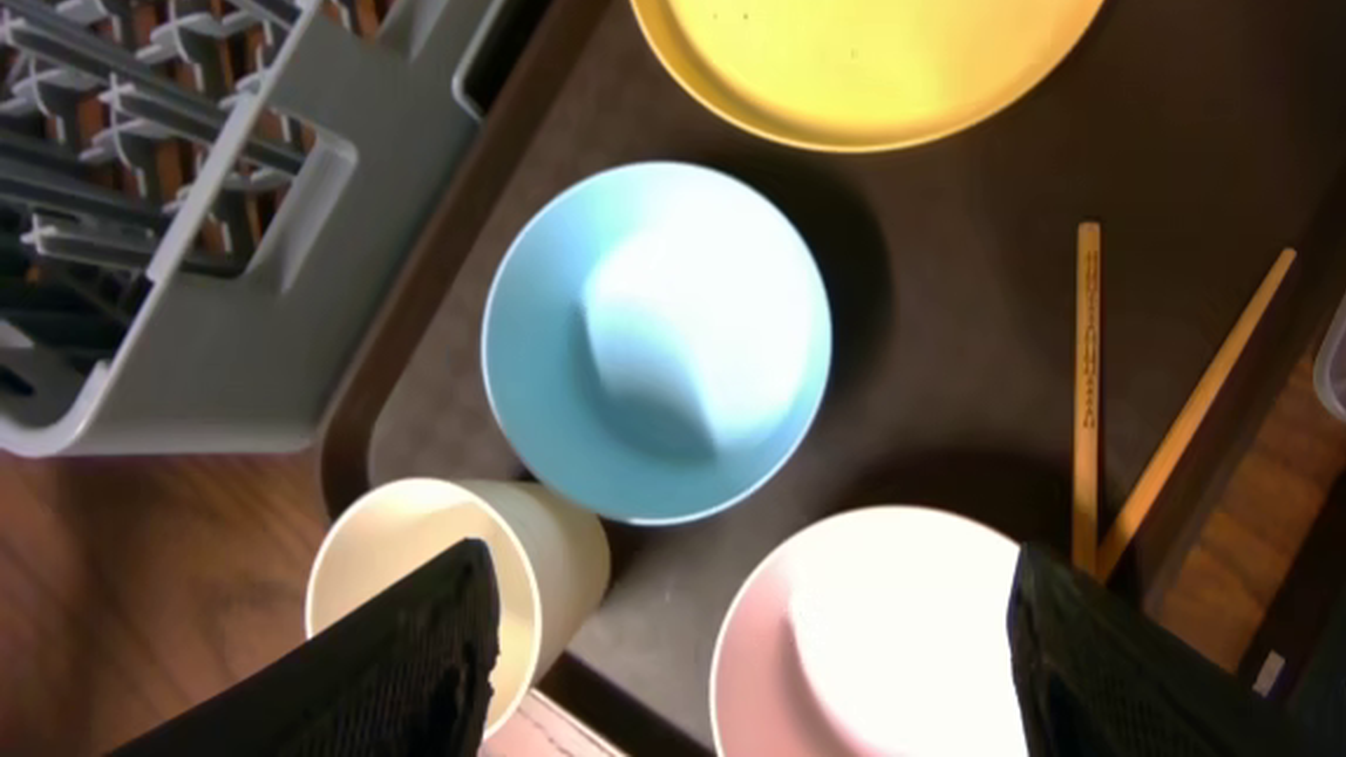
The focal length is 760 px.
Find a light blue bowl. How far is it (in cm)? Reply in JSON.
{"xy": [660, 333], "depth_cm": 29.5}
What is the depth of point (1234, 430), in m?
0.26
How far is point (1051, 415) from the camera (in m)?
0.27
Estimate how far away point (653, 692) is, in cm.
28.7
